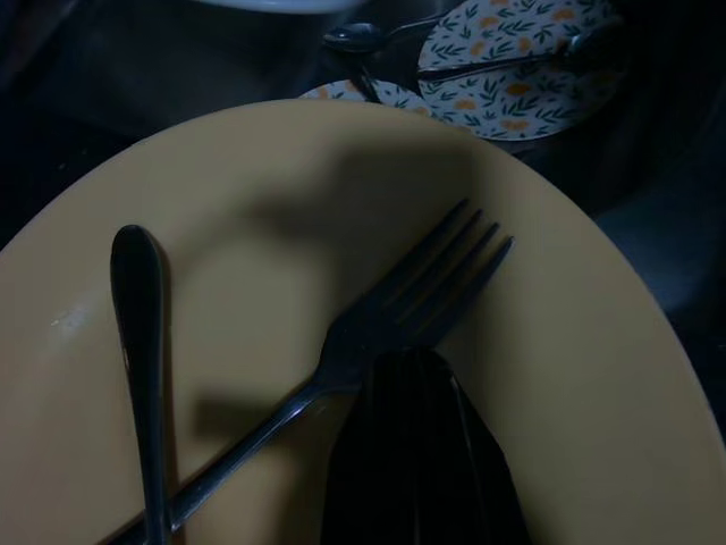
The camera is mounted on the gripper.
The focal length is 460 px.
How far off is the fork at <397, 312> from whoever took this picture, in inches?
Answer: 4.9
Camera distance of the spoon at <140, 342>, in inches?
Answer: 5.3
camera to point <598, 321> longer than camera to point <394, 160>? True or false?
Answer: false
